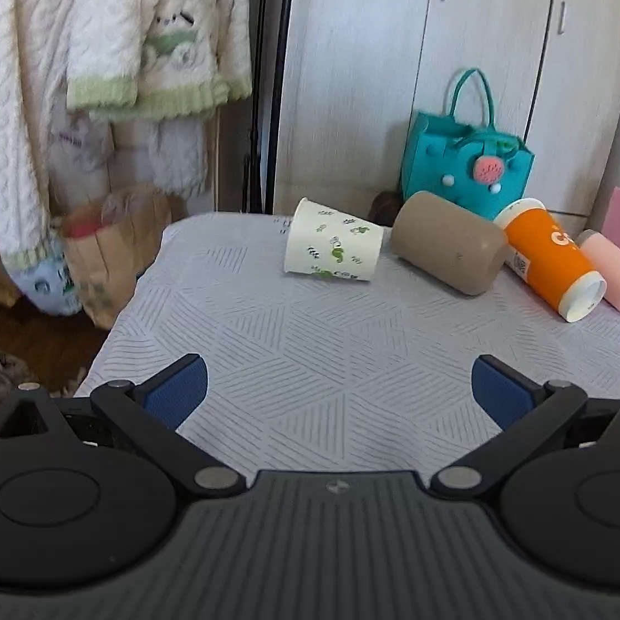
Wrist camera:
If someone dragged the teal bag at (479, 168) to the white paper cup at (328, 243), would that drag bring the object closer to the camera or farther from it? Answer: closer
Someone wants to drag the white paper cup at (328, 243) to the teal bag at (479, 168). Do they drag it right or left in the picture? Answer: right
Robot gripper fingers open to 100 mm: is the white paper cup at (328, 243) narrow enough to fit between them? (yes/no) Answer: Yes
